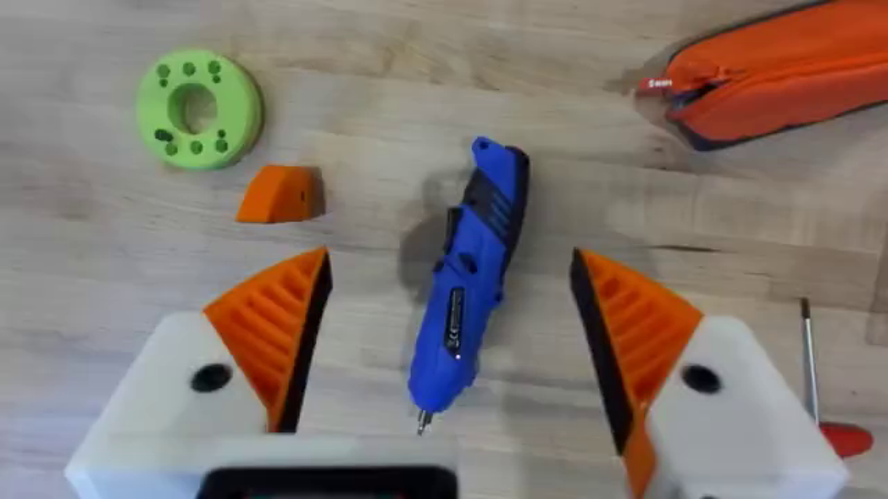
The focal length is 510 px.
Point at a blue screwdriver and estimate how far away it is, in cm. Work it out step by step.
Position in the image: (486, 221)
Opposite edges: (435, 412), (503, 146)
Span in the image = sqrt((503 - 435)^2 + (412 - 146)^2) = 275 px
Physical span: about 19.7 cm
Distance = focal length * physical span / span in the image = 510 * 19.7 / 275 = 36.5 cm
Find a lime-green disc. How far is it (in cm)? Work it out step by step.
Position in the image: (189, 69)
Opposite edges: (138, 109), (261, 109)
Span in the image = 261 - 138 = 123 px
Physical span: about 8.9 cm
Distance = focal length * physical span / span in the image = 510 * 8.9 / 123 = 36.9 cm
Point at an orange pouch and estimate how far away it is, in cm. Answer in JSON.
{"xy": [784, 71], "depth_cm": 29.6}
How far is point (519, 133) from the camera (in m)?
0.39
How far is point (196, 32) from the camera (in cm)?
38.7
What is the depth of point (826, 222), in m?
0.39
